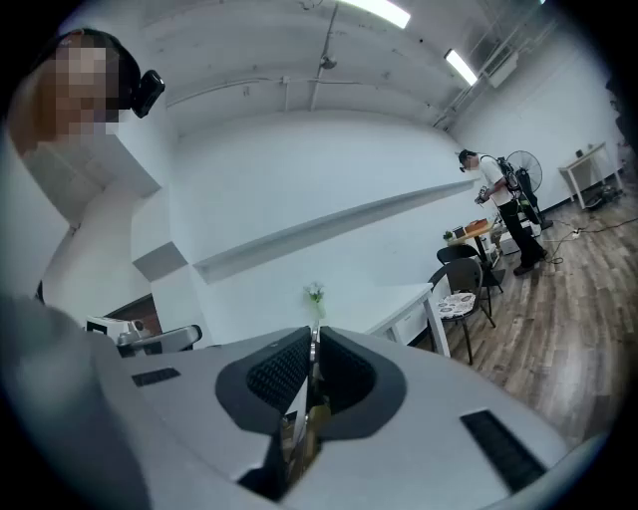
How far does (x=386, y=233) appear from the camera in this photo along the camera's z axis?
4.822ft

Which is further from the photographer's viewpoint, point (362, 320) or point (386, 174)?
point (386, 174)

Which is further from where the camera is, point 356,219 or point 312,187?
point 356,219

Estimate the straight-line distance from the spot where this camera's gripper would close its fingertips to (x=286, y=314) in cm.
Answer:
112.8

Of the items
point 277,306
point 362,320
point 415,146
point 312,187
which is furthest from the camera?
point 415,146

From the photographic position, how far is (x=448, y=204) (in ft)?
6.061

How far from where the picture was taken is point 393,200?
154.2 centimetres

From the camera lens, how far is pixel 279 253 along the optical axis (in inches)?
48.43

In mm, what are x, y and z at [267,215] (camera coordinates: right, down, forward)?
(-406, -301, 1120)

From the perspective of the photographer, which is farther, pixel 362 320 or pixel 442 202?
pixel 442 202

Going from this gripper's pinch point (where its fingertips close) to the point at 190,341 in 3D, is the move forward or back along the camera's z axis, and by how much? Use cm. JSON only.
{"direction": "forward", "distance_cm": 5.2}

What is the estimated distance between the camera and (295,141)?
137.8cm

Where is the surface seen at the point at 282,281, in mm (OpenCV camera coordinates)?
(-298, 221, 1180)

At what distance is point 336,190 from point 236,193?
0.864 m

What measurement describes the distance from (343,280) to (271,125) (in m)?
1.888

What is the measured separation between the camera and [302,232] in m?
1.313

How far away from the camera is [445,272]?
3.772 feet

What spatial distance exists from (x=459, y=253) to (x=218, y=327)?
2243mm

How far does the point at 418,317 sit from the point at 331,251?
4.000 feet

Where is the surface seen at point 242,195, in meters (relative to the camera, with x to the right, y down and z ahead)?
(-0.634, -0.482, 1.118)

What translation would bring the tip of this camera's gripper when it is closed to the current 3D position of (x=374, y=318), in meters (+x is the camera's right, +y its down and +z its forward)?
(0.284, 0.273, 0.596)

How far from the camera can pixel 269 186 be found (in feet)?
3.880

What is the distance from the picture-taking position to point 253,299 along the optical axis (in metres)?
1.103

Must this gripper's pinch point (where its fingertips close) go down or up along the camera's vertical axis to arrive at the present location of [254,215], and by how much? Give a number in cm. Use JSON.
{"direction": "up", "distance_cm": 35.3}

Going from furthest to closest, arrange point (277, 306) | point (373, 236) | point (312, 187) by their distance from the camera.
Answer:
point (373, 236) → point (312, 187) → point (277, 306)

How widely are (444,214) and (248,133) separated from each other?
2.698m

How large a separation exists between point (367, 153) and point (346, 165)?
15.84 inches
